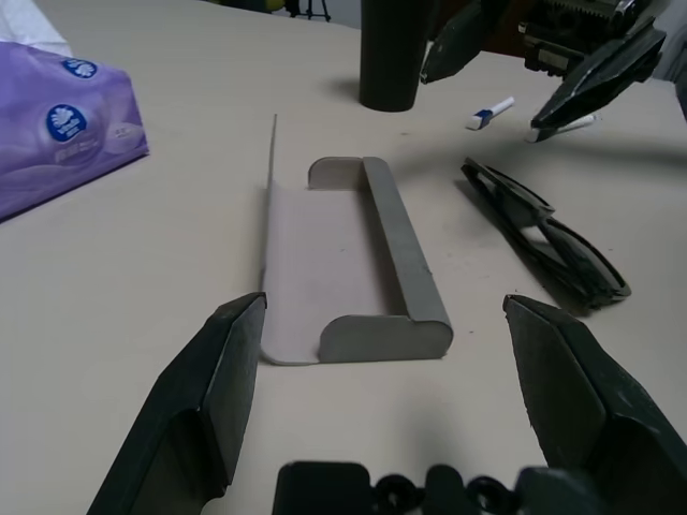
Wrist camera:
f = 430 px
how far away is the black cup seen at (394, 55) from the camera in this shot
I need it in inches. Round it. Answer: ~16 in
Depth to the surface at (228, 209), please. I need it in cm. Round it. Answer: ~28 cm
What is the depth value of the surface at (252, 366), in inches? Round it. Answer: ~4 in
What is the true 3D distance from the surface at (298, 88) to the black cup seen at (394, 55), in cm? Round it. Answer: ~13 cm
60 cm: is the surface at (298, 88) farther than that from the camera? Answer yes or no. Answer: no
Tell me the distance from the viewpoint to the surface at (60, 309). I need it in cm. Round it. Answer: ~20 cm
